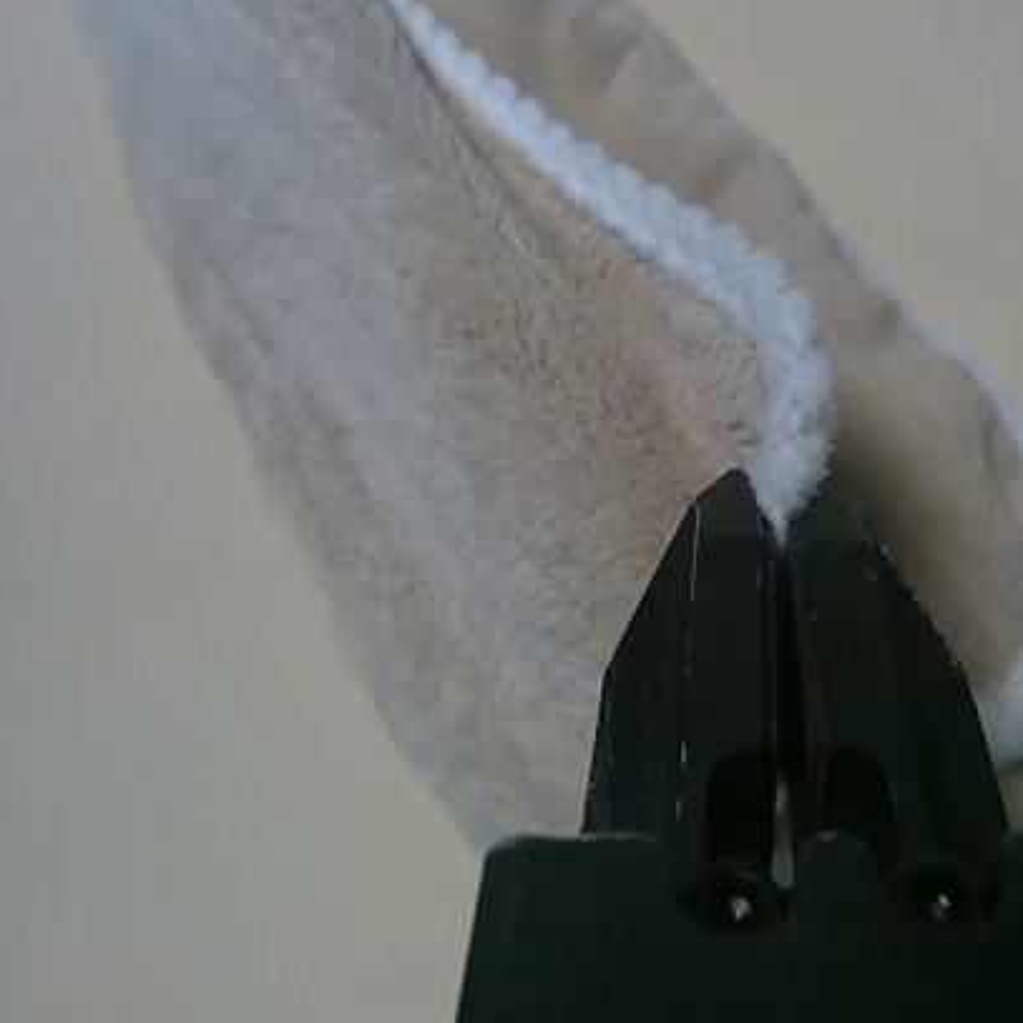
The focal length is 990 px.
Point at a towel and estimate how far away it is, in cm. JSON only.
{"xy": [506, 292], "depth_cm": 17.7}
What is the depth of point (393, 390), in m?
0.179
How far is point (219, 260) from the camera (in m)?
0.208
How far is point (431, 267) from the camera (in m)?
0.185
